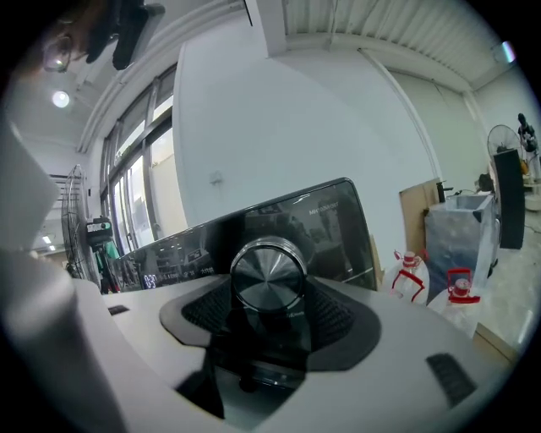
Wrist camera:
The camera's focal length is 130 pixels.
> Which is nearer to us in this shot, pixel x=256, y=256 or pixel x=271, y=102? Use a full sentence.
Weighing pixel x=256, y=256 against pixel x=271, y=102 for camera distance, the nearer is pixel x=256, y=256.
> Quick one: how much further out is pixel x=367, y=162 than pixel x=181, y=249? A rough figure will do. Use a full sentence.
Compared with pixel x=181, y=249, pixel x=367, y=162 is farther from the lens by 686 millimetres.
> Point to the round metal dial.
x=269, y=270
